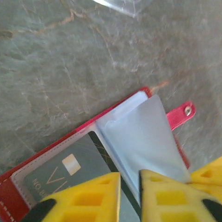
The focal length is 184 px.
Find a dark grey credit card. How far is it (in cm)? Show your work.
Location: (69, 170)
Edge pixels: (32, 195), (105, 150)
Size in pixels = sqrt((105 - 32)^2 + (195 - 150)^2) = 86 px
True size ≈ 5.5 cm
Depth = focal length * true size / size in pixels = 184 * 5.5 / 86 = 11.8 cm
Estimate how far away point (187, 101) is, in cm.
26.4
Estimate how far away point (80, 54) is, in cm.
14.7
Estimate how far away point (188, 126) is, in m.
0.26
